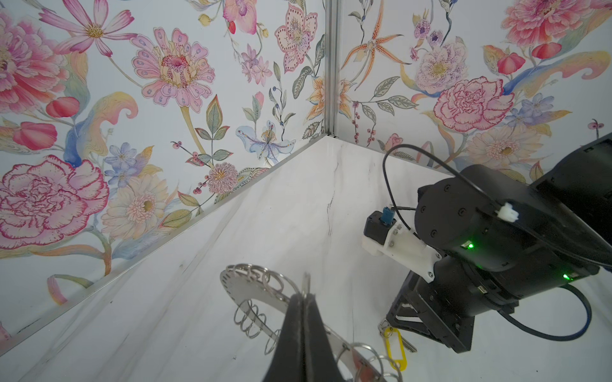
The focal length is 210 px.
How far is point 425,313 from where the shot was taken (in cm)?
22.6

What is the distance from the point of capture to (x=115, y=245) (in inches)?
17.50

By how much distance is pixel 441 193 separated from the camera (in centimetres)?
18.8

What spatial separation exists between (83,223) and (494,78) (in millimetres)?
915

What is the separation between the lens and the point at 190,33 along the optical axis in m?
0.427

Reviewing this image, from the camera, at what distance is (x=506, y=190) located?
0.150 m

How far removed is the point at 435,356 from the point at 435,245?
22.4 centimetres

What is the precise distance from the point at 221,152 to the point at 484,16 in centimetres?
67.7

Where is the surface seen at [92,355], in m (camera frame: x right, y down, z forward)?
(-0.313, 0.238, 0.320)

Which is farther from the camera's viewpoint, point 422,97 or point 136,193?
point 422,97

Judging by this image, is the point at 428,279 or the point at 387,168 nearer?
the point at 428,279

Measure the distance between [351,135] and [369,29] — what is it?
323mm

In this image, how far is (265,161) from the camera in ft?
2.314

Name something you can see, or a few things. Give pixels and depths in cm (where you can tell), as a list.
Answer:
- keyring (246, 290)
- yellow tag (394, 349): 30.2 cm

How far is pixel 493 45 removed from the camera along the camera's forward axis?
48.0 cm

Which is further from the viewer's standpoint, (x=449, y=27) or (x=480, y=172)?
(x=449, y=27)

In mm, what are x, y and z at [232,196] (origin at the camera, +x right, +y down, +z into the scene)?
(-193, 27, 594)

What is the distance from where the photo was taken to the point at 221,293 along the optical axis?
0.379 m
